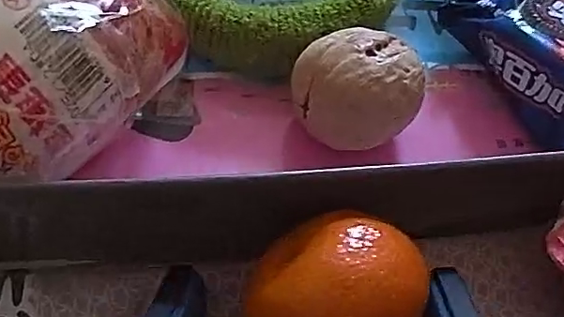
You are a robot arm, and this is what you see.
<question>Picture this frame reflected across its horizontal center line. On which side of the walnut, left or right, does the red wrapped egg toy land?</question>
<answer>Left.</answer>
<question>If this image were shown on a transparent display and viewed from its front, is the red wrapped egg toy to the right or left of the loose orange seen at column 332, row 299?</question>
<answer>Left.</answer>
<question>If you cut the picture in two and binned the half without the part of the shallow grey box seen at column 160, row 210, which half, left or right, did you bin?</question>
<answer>Right.</answer>
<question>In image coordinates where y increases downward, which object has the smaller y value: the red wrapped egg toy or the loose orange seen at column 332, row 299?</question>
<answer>The red wrapped egg toy.</answer>
